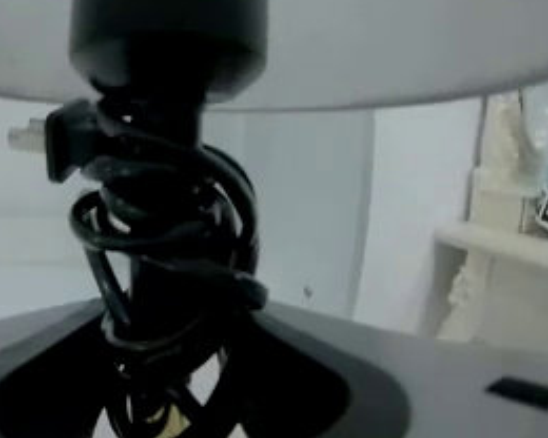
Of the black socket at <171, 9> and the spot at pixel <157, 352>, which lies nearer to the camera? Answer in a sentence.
Between the black socket at <171, 9> and the spot at pixel <157, 352>, the one that comes first in depth is the black socket at <171, 9>.
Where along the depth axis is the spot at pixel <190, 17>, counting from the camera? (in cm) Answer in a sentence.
From the viewpoint of this photo, the spot at pixel <190, 17> is 6.0 cm away.
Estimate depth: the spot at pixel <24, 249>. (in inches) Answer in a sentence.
The range from the camera to the spot at pixel <24, 249> is 14.2 in.
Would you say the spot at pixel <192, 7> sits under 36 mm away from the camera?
no
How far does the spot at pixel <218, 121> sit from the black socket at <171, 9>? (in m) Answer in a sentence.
The real-world distance between the black socket at <171, 9> and the spot at pixel <218, 121> is approximately 0.421 m.
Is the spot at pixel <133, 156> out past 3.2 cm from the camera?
yes
